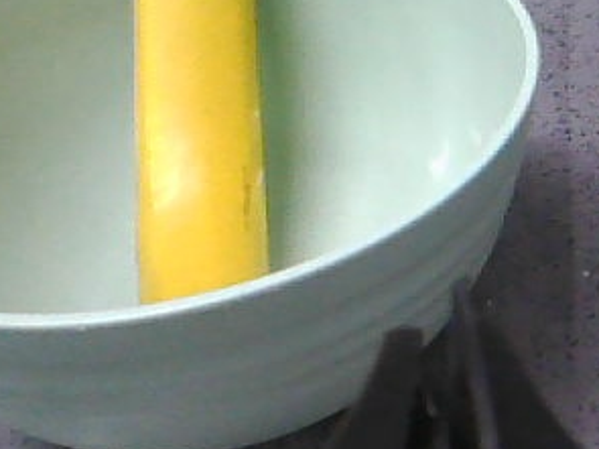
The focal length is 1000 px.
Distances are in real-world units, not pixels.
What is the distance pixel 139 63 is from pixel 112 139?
0.158ft

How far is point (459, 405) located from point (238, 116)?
23.3cm

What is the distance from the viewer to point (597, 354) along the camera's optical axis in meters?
0.30

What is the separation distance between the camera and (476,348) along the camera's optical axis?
0.10m

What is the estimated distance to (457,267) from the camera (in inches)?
9.61

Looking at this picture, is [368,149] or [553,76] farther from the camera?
[553,76]

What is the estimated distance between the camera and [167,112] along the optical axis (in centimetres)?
31.7

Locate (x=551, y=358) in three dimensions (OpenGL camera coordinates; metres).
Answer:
(0.077, -0.041, -0.306)

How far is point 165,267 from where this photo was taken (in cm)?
30.3

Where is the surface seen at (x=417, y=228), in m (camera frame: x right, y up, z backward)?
(0.025, -0.001, -0.217)

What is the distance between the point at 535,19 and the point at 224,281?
0.25 metres

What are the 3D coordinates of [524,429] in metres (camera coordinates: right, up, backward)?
(0.020, -0.018, -0.088)

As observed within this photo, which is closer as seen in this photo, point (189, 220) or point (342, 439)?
point (342, 439)

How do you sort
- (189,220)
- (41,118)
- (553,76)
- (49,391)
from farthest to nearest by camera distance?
1. (553,76)
2. (41,118)
3. (189,220)
4. (49,391)

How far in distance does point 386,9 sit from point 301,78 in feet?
0.15

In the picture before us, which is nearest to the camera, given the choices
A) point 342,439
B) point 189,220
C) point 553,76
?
point 342,439

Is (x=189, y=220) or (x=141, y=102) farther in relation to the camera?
(x=141, y=102)

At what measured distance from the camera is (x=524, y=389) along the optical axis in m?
0.10

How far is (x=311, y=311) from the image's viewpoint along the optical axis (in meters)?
0.22

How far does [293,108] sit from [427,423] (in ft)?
0.94

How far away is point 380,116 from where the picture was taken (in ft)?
1.17

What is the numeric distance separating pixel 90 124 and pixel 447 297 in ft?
0.55

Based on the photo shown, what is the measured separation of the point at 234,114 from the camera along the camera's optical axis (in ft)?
1.05
